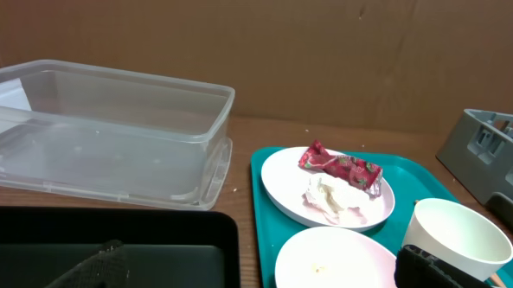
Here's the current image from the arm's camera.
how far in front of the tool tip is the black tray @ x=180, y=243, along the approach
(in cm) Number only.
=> 15.3
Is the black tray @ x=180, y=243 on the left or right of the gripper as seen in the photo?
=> left
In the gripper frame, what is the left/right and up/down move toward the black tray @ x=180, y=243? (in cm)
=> left by 8.6, then down by 14.0
